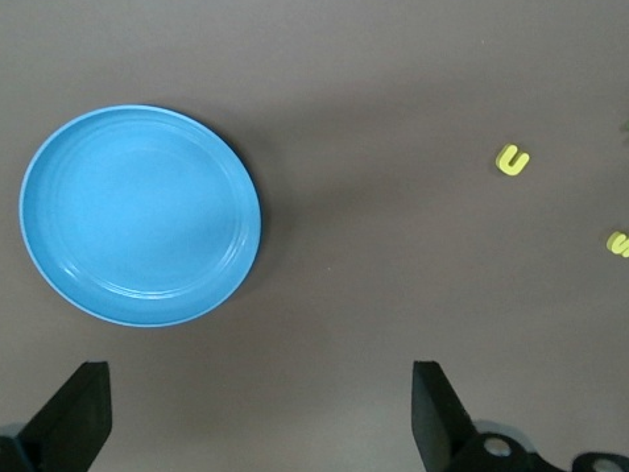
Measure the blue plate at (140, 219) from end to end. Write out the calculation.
True size ≈ 19.6 cm
Edge pixels: (20, 216), (259, 216)
Size in pixels = 259 − 20 = 239 px
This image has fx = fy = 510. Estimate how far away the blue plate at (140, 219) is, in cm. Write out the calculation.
Distance = focal length × true size / size in pixels = 510 × 19.6 / 239 = 41.8 cm
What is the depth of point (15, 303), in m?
0.465
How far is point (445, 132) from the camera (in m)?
0.444
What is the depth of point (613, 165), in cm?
46.4
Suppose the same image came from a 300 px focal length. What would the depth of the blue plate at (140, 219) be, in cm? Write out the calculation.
Distance = focal length × true size / size in pixels = 300 × 19.6 / 239 = 24.6 cm
